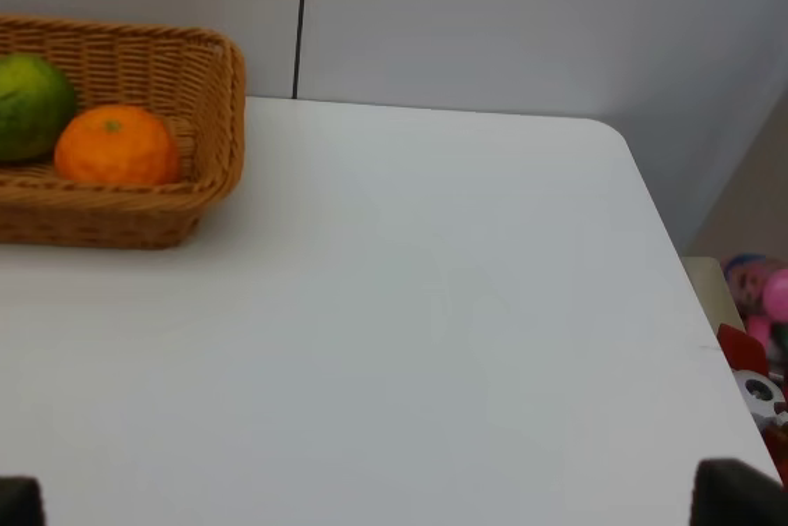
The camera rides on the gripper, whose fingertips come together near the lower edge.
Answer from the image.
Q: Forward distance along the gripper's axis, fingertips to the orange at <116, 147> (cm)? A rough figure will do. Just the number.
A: 41
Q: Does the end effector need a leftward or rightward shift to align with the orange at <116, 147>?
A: left
